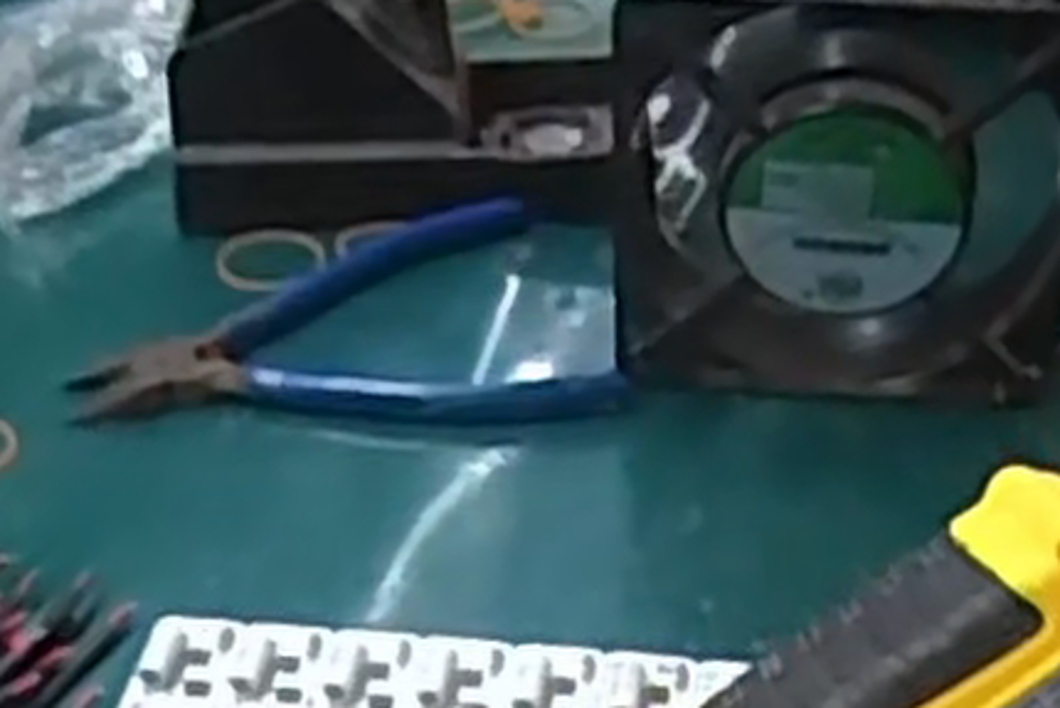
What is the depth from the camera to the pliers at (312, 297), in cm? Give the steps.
Edge pixels: (68, 383), (627, 400)
Physical size across the view ≈ 16.1 cm
Size in the image = √((627 − 68)² + (400 − 383)²) = 559 px
Focal length ≈ 1890 px
Distance from the camera = focal length × physical size / size in the image = 1890 × 16.1 / 559 = 54.4 cm
